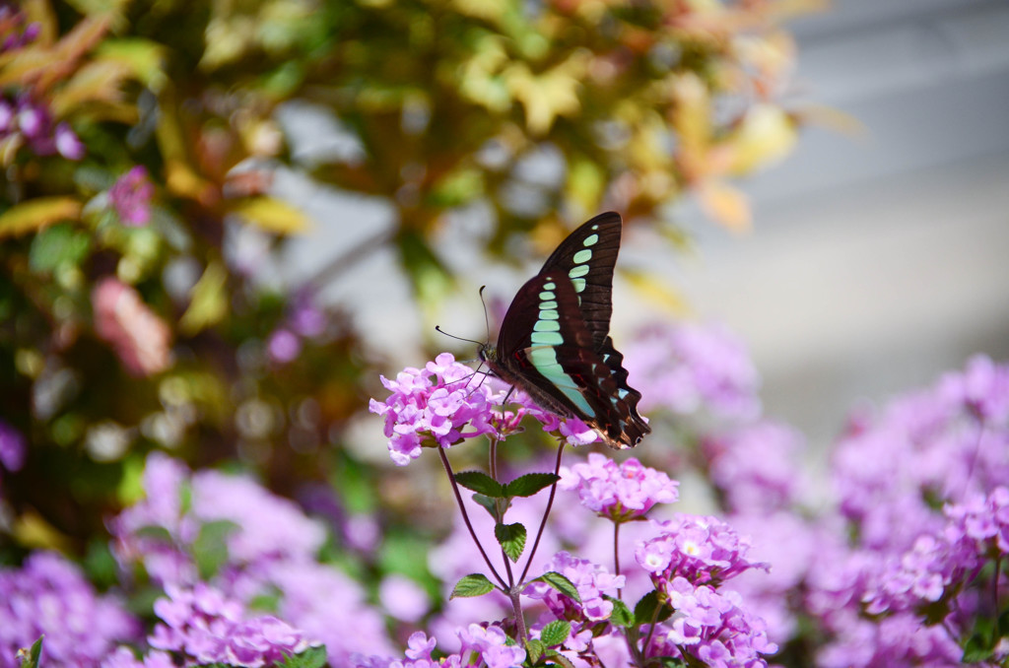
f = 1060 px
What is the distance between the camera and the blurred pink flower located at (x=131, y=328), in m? around 0.327 m
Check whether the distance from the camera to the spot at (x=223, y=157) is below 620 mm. yes
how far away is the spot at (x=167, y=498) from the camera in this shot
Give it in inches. around 12.4 in
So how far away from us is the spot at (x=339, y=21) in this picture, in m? around 0.345 m
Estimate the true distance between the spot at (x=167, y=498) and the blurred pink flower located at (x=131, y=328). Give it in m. around 0.054 m
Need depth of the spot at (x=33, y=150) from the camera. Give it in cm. around 29.5 cm
